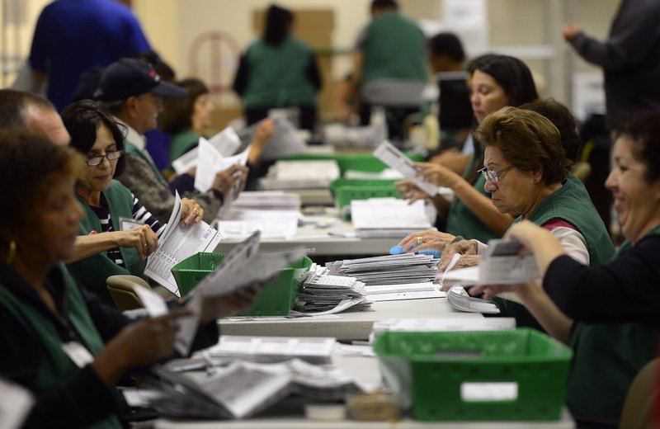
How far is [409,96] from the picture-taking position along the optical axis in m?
16.9

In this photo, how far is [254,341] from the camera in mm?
4379

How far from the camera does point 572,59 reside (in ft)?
68.1

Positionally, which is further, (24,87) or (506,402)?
(24,87)

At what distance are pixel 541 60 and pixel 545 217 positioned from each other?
16204 mm

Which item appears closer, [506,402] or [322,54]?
[506,402]

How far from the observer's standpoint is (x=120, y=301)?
17.3 feet

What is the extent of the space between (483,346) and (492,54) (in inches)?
171

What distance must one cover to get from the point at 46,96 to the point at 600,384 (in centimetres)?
771

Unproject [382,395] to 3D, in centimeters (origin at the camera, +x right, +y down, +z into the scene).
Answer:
(10, 34, 366)

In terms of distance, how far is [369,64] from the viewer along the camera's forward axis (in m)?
17.1

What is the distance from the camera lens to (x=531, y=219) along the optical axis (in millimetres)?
5441

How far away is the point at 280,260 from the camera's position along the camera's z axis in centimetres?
391

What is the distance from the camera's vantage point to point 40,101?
4832 mm

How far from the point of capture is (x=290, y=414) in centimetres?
362

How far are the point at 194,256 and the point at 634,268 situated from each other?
1787 millimetres

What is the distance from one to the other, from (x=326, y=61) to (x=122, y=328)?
18.9 m

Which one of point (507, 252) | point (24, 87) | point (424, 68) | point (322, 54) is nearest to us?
point (507, 252)

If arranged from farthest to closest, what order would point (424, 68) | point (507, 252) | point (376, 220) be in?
point (424, 68)
point (376, 220)
point (507, 252)

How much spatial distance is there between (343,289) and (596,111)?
11129 millimetres

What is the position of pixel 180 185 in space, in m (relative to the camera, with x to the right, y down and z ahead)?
(-0.65, -0.13, 8.46)

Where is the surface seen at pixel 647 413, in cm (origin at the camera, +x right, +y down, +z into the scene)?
(60, 38, 371)

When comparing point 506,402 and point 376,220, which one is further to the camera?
point 376,220
